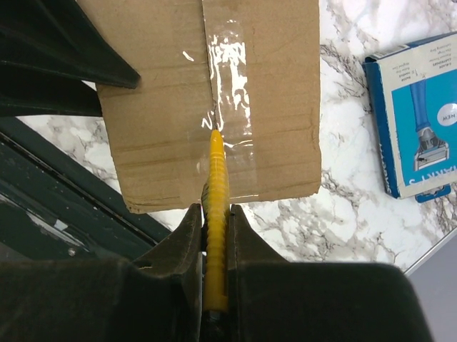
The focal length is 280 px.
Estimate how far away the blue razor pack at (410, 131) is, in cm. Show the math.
Real span ≈ 19.5 cm
Endpoints: (410, 43), (410, 196)
Apparent span = 196 − 43 = 153 px
Depth = focal length × real span ÷ apparent span = 280 × 19.5 ÷ 153 = 35.7 cm
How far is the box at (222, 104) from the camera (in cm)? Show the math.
Real span ≈ 14.4 cm
Endpoints: (101, 106), (319, 104)
Apparent span = √((319 − 101)² + (106 − 104)²) = 218 px
Depth = focal length × real span ÷ apparent span = 280 × 14.4 ÷ 218 = 18.5 cm
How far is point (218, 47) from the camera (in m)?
0.175
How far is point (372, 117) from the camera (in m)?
0.378
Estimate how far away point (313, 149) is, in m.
0.201
